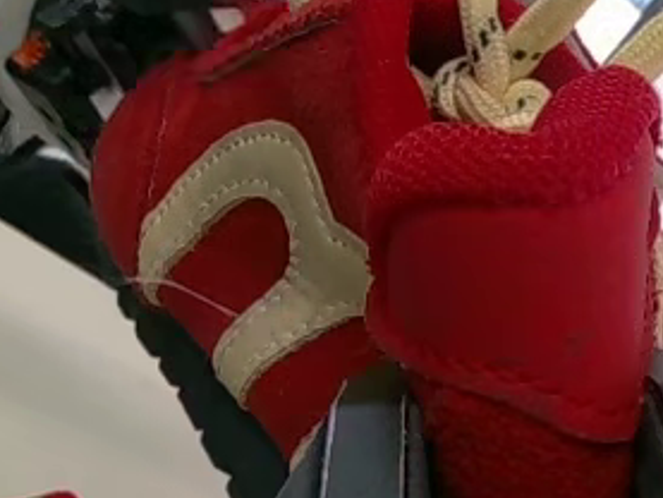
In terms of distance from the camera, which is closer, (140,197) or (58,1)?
(140,197)

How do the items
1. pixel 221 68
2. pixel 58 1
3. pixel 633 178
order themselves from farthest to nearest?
1. pixel 58 1
2. pixel 221 68
3. pixel 633 178

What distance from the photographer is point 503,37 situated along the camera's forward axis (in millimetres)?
95

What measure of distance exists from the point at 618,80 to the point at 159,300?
0.10 m

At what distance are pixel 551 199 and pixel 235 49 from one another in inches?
3.30

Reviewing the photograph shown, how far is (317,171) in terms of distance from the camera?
12.2 cm

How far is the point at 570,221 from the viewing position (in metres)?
0.07

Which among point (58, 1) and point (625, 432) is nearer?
point (625, 432)

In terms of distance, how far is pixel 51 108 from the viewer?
27.5cm

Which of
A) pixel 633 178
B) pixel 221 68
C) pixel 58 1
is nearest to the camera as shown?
pixel 633 178

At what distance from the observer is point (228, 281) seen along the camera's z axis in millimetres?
139

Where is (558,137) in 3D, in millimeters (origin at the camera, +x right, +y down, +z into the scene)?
(18, -9, 74)

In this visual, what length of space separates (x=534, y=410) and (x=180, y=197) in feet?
0.28

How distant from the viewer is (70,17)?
0.27m

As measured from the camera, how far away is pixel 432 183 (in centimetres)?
7.5

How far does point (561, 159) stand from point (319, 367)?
0.166ft

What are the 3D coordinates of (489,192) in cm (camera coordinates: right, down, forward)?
(1.2, -0.4, 7.3)

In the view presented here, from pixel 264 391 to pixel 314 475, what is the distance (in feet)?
0.16

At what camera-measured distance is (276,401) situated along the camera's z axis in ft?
0.39

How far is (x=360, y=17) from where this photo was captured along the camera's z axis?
0.11m

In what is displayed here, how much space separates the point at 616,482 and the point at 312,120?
6.5cm

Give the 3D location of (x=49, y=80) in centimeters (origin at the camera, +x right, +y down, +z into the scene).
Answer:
(-7.5, -4.5, 27.1)

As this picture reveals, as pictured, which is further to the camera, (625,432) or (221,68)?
(221,68)
